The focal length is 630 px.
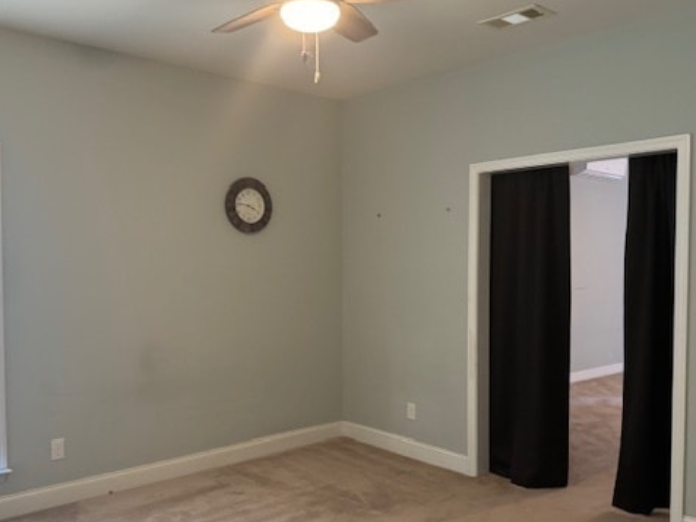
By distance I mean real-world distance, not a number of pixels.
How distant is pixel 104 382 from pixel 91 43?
199 cm

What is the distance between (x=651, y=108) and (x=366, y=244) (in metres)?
2.18

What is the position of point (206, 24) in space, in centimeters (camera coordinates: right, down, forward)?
(-75, -125, 341)

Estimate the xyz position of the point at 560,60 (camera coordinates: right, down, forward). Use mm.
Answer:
(1212, -1139, 3716)

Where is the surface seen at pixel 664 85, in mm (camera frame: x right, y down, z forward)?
(1597, -882, 3298)

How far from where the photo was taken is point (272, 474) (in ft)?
13.4

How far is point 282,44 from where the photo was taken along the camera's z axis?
371cm

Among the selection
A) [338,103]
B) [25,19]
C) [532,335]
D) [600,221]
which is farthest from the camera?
[600,221]

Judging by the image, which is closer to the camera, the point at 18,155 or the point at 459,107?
the point at 18,155

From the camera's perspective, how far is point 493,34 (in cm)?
359

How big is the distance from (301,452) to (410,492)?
3.47 ft

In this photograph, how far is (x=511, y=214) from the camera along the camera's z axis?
162 inches

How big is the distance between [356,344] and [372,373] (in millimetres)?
273

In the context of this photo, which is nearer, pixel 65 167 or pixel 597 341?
pixel 65 167

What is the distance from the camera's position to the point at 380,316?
4752 millimetres

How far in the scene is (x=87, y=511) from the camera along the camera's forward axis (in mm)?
3453

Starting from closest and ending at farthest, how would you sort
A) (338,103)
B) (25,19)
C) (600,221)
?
(25,19)
(338,103)
(600,221)

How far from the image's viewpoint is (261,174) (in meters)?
4.54

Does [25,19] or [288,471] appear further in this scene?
[288,471]

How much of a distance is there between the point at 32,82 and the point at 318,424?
3.04m

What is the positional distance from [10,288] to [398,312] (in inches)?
99.6

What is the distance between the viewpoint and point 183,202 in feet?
13.5

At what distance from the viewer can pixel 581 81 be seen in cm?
362
